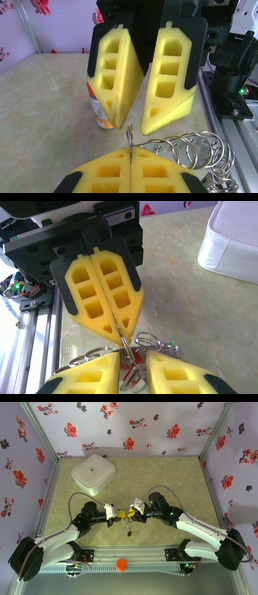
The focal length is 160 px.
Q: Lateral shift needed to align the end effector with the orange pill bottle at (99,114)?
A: 6.5 cm to the left, more or less.
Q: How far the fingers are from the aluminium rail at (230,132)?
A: That's about 29.9 cm.
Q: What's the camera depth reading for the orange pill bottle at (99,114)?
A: 31.6 cm from the camera.
